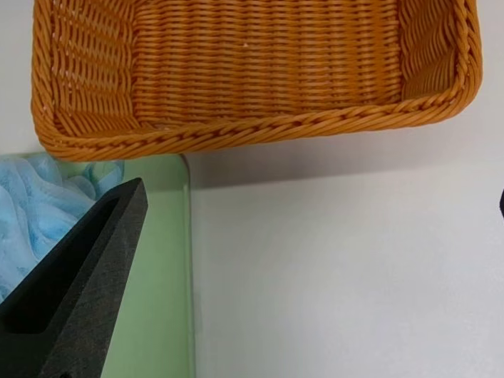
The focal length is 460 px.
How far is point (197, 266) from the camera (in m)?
0.374
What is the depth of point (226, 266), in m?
0.370
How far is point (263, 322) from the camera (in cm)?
35.9
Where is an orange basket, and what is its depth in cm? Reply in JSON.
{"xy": [210, 50], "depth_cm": 39.3}
